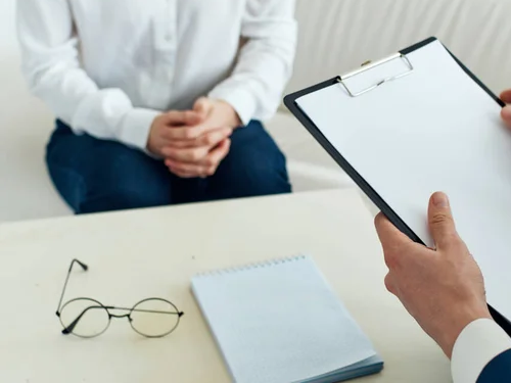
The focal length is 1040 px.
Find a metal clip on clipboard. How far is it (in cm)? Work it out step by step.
Position in the image: (374, 65)
Endpoints: (342, 86), (410, 61)
Span in pixels = √((410 - 342)² + (86 - 61)²) = 72 px
Actual span ≈ 8.7 cm
Distance = focal length × actual span / span in pixels = 1040 × 8.7 / 72 = 125.7 cm
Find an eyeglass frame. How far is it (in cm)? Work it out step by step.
Position in the image: (107, 309)
Endpoints: (59, 301), (179, 322)
Span in pixels = √((179 - 59)² + (322 - 301)²) = 122 px
Actual span ≈ 14.6 cm
Distance = focal length × actual span / span in pixels = 1040 × 14.6 / 122 = 124.5 cm
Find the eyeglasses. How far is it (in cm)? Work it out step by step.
Position in the image: (102, 315)
Endpoints: (57, 309), (179, 320)
Span in pixels = √((179 - 57)² + (320 - 309)²) = 122 px
Actual span ≈ 15.0 cm
Distance = focal length × actual span / span in pixels = 1040 × 15.0 / 122 = 127.9 cm
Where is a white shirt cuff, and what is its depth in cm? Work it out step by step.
Position in the image: (237, 101)
Endpoints: (217, 88), (254, 113)
Span in pixels = √((254 - 217)² + (113 - 88)²) = 45 px
Actual span ≈ 7.2 cm
Distance = focal length × actual span / span in pixels = 1040 × 7.2 / 45 = 166.4 cm
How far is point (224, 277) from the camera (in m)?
1.348
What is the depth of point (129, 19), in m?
1.608
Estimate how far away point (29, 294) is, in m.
1.304
